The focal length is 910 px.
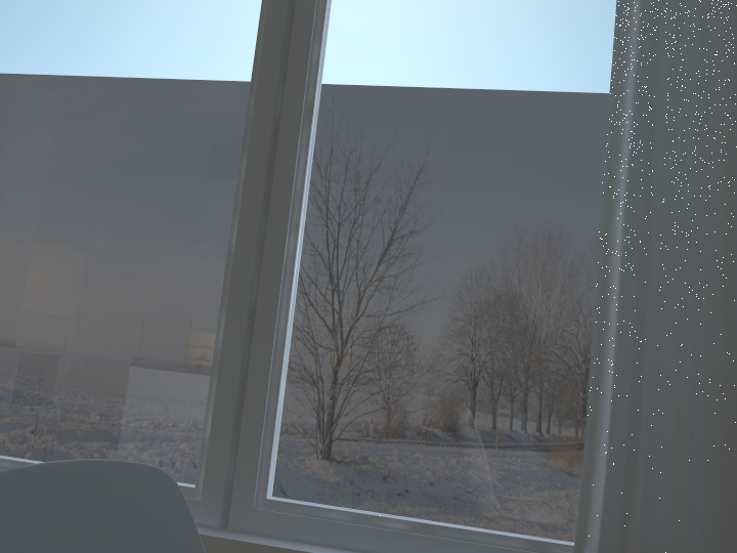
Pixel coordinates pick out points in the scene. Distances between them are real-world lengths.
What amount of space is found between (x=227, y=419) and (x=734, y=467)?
1302 millimetres

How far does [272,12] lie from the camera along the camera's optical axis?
8.86 feet

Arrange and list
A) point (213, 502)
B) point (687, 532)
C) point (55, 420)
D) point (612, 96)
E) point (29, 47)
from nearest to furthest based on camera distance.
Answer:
1. point (687, 532)
2. point (612, 96)
3. point (213, 502)
4. point (55, 420)
5. point (29, 47)

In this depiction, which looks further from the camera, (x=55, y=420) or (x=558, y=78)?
(x=55, y=420)

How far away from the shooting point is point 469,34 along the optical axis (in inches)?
102

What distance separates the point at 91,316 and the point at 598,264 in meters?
1.48

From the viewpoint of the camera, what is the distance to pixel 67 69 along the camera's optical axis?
2.86m

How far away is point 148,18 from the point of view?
2.82 metres

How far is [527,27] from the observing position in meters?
2.56

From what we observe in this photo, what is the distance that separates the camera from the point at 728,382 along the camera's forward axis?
2147mm

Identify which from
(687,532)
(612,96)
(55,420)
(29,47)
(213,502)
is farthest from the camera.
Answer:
(29,47)

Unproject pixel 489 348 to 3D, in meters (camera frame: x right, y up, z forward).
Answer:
(0.33, -0.19, 2.48)

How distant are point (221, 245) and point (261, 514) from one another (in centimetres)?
76

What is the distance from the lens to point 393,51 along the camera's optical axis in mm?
2639

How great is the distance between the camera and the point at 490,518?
7.98 ft

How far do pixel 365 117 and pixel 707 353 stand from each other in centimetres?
113

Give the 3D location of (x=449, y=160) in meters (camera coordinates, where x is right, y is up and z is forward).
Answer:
(0.23, 0.33, 2.56)

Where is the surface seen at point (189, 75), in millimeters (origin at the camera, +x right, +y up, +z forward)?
(-558, 626, 2769)

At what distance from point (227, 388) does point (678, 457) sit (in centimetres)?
119

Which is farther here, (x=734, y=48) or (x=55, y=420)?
(x=55, y=420)

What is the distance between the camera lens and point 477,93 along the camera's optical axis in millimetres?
2569

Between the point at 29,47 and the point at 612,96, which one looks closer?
the point at 612,96

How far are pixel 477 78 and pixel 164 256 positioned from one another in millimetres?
1067
